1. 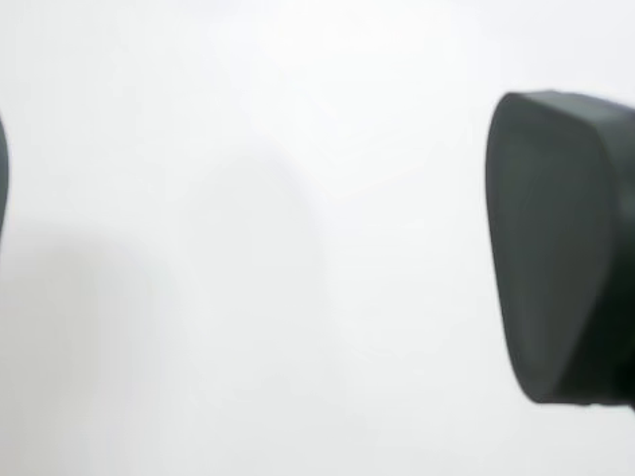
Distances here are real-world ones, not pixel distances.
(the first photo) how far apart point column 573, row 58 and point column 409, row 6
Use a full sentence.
In the real scene, point column 573, row 58 and point column 409, row 6 are separated by 5 cm, point to point.

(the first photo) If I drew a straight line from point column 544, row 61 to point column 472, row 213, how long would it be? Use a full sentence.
As the crow flies, point column 544, row 61 to point column 472, row 213 is 5 cm.

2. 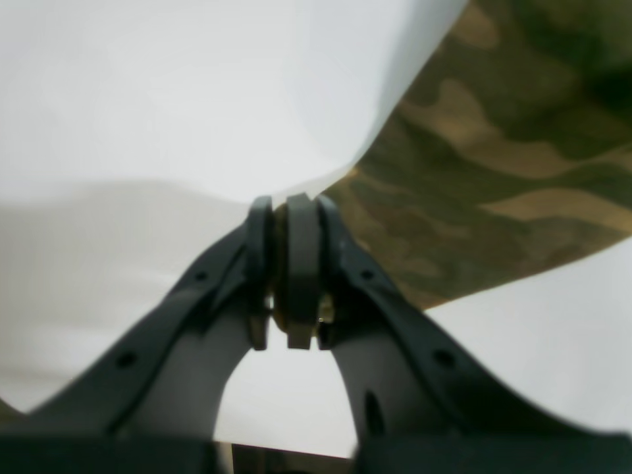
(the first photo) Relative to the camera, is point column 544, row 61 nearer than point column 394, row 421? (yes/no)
No

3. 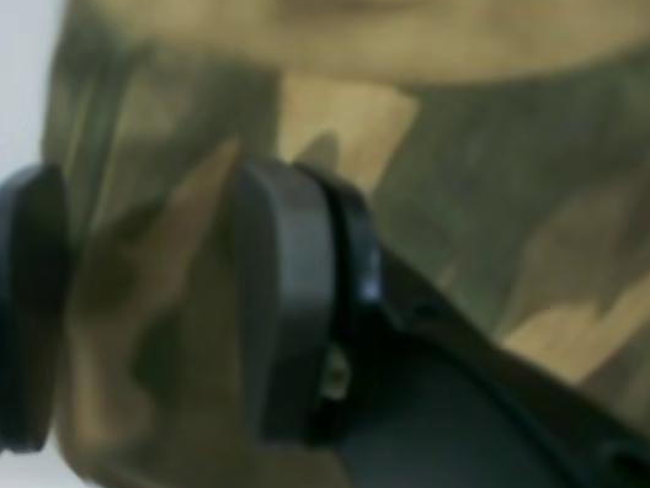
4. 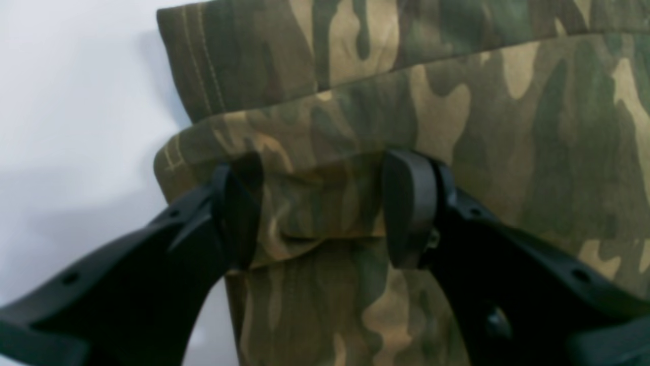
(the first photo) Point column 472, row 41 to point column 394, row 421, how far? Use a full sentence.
The vector from point column 472, row 41 to point column 394, row 421 has a length of 10 cm.

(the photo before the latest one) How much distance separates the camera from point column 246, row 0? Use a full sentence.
Along the camera's viewing axis, point column 246, row 0 is 13 cm out.

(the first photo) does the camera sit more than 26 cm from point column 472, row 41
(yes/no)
No

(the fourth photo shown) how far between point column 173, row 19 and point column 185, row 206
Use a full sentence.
distance from point column 173, row 19 to point column 185, row 206 is roughly 8 cm

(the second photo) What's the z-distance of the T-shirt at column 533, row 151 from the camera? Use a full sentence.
From the lens, the T-shirt at column 533, row 151 is about 15 cm away.

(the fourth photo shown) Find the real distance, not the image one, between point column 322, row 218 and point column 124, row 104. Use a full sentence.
The distance separating point column 322, row 218 and point column 124, row 104 is roughly 12 cm.

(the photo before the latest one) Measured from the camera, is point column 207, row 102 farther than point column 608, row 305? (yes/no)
No

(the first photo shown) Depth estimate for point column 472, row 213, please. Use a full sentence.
The distance between the camera and point column 472, row 213 comes out to 19 cm.

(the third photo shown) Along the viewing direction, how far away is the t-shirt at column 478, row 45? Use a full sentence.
Judging by eye, the t-shirt at column 478, row 45 is 14 cm from the camera.

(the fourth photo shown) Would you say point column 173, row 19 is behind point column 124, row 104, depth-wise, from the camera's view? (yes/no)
No

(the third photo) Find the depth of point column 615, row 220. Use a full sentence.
Measured from the camera, point column 615, row 220 is 15 cm away.

